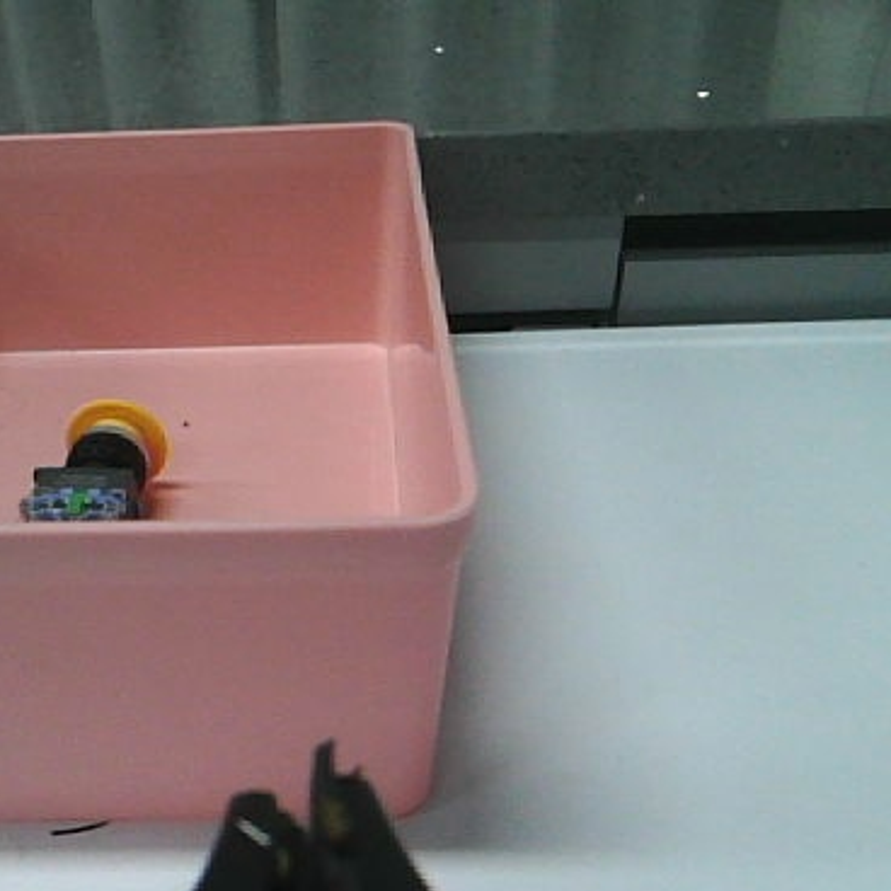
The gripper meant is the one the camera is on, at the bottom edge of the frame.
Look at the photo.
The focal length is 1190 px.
Measured at the fingertips, my distance to the button near (93, 468) is 12 inches.
The separation between the fingertips and the pink bin near (3, 640) measures 7 inches.
